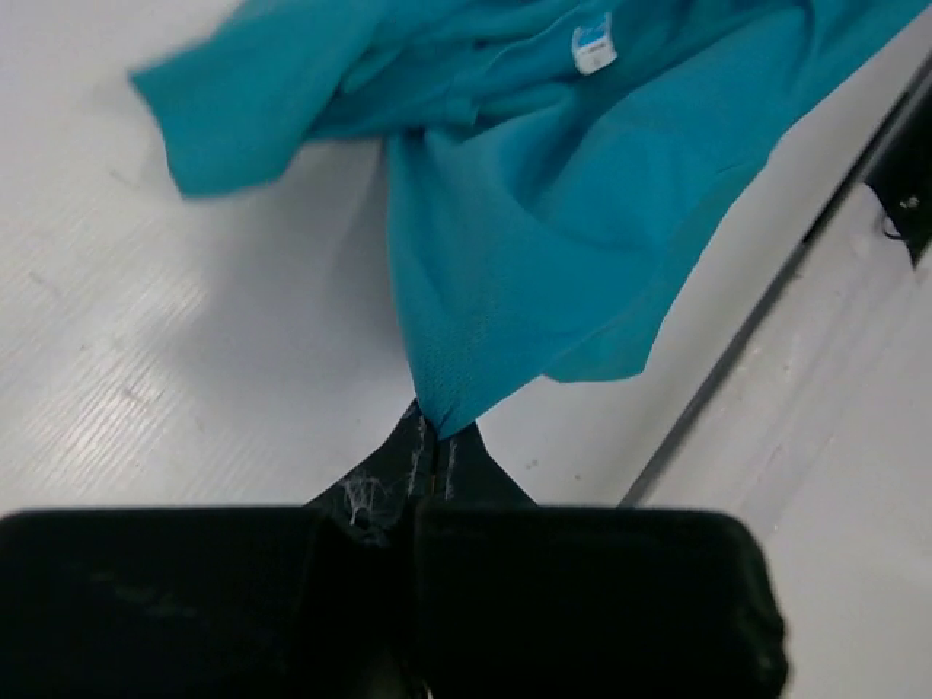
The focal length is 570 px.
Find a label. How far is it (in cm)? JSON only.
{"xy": [593, 50], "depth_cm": 32.9}
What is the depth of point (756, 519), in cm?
48.5
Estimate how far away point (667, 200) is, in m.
0.271
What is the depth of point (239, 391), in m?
0.321
